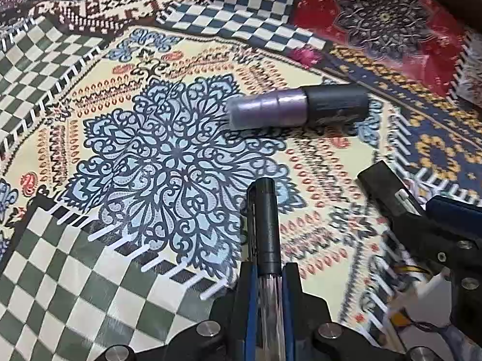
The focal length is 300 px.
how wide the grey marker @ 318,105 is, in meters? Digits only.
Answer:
0.021
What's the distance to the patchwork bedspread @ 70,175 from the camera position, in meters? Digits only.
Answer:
0.137
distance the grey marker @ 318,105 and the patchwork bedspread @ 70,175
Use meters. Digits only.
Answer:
0.144
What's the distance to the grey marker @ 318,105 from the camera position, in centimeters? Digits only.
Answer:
15.9
